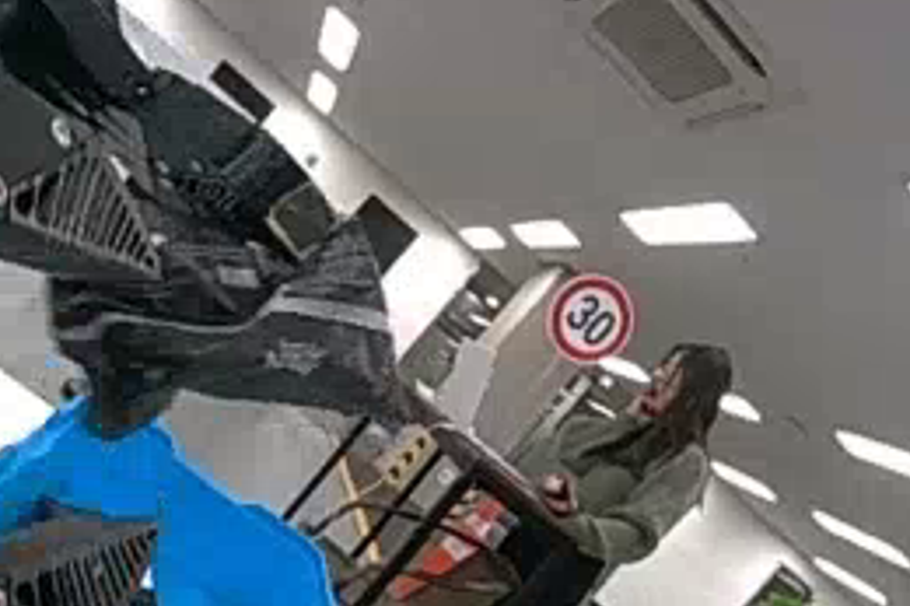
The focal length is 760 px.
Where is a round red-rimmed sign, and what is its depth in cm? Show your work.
Pixel: (589, 320)
Edge pixels: (551, 338), (629, 298)
Size in the image = sqrt((629 - 551)^2 + (338 - 298)^2) = 88 px
Real size ≈ 45.7 cm
Distance from the camera = focal length * real size / size in the image = 760 * 45.7 / 88 = 394.7 cm
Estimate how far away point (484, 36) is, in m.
4.089
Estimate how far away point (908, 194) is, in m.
2.826
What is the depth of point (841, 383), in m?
4.507
